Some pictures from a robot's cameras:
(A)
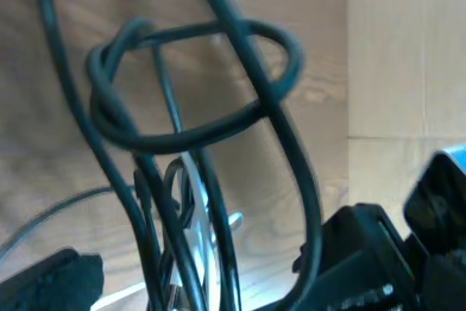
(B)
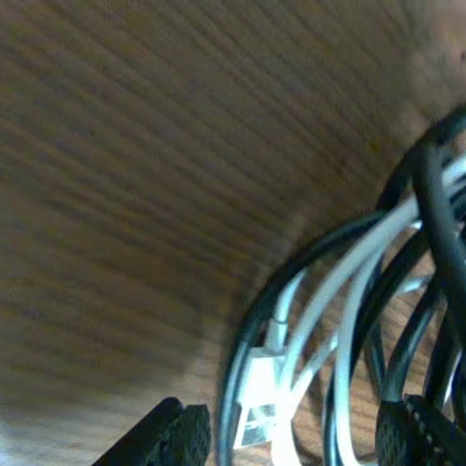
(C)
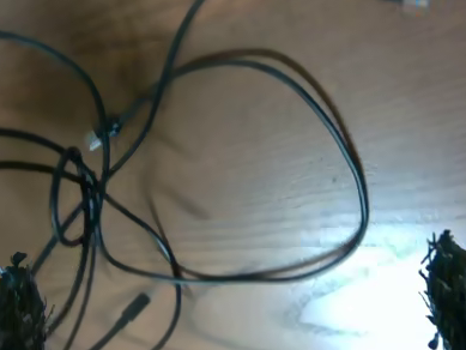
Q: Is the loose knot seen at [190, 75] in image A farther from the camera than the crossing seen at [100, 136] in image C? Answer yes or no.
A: Yes
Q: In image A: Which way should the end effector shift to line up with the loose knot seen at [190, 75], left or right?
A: Left
